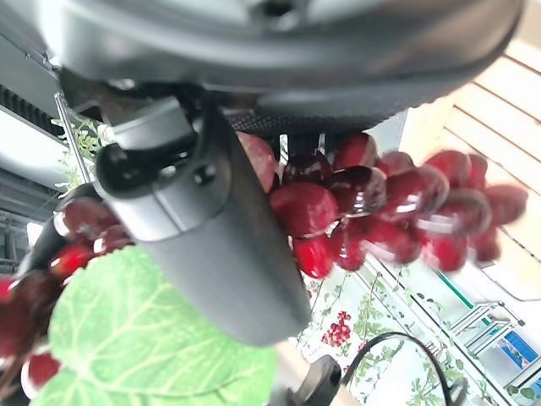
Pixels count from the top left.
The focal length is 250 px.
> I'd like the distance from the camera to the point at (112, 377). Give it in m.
It's about 0.075 meters away.
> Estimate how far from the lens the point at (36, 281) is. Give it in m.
About 0.104 meters from the camera.
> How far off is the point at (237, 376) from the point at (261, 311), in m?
0.033 meters or so.
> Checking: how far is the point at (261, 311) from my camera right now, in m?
Depth: 0.071 meters.
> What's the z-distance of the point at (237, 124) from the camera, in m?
About 0.079 meters from the camera.
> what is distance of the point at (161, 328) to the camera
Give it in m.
Depth: 0.079 meters.
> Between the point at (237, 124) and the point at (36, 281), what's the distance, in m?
~0.104 meters
